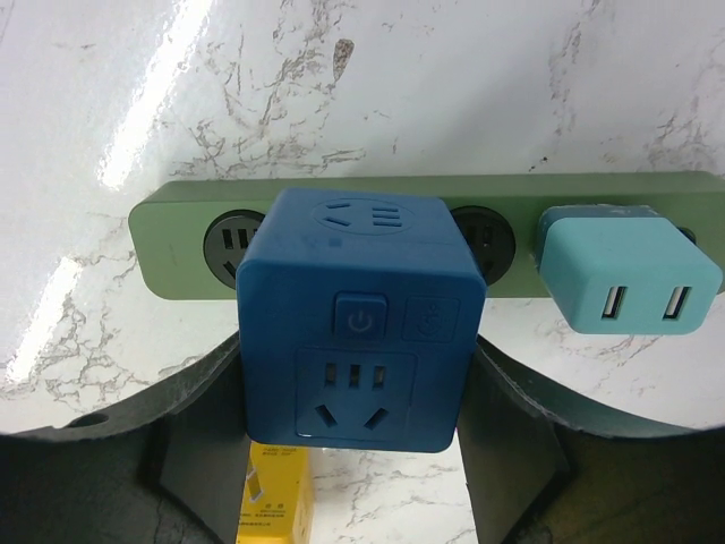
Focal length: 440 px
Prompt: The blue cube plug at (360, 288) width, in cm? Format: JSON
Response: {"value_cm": 5.7}

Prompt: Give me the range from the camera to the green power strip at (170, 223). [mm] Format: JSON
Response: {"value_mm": 178}

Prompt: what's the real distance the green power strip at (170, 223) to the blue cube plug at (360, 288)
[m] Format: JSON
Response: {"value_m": 0.111}

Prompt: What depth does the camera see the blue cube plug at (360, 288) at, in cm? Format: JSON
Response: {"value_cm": 10.2}

